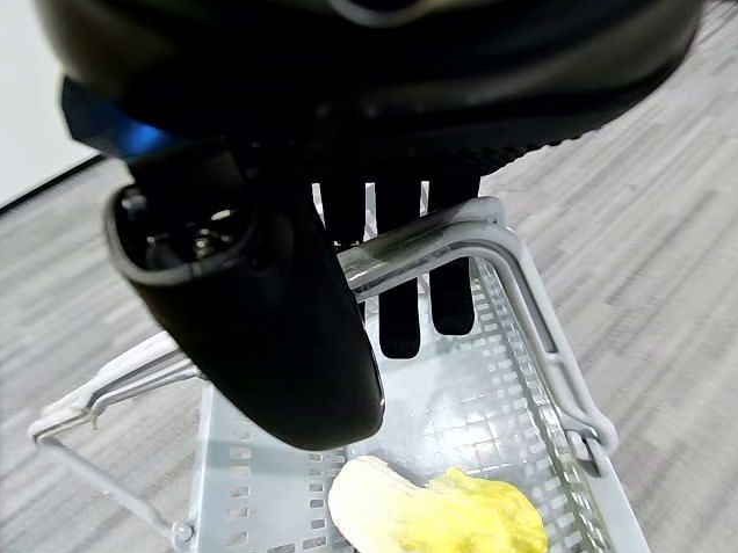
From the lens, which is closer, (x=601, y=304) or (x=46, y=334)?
(x=601, y=304)

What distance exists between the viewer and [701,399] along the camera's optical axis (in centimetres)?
56.3

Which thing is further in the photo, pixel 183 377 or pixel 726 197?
pixel 726 197

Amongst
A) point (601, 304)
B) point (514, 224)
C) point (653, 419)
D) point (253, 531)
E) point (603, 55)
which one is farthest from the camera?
point (514, 224)

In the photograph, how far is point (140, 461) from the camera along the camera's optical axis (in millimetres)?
737

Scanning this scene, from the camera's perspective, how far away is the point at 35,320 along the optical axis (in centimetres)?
118.9

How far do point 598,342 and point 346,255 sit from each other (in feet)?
2.406

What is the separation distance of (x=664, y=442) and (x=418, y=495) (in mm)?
472

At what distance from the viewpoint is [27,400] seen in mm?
944

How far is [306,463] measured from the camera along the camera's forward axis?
337 mm

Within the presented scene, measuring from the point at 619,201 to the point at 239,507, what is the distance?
3.436ft

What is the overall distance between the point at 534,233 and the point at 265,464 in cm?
83.9

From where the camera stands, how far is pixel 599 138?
1094 mm

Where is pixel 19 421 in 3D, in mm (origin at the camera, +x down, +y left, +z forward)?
(387, 933, 900)

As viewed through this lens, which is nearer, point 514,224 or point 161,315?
point 161,315

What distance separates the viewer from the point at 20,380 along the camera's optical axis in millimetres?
1003

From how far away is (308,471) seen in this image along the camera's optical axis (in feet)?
1.094

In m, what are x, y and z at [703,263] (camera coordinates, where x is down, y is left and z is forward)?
(-0.026, -0.703, 0.729)

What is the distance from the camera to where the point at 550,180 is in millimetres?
1023

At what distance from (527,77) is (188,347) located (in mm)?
72

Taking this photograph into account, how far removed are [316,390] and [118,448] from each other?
3.153 feet

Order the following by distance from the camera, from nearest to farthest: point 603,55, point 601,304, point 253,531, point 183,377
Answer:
point 603,55 < point 183,377 < point 253,531 < point 601,304

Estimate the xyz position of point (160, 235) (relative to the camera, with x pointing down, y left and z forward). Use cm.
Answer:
(-0.7, 3.8, 6.4)
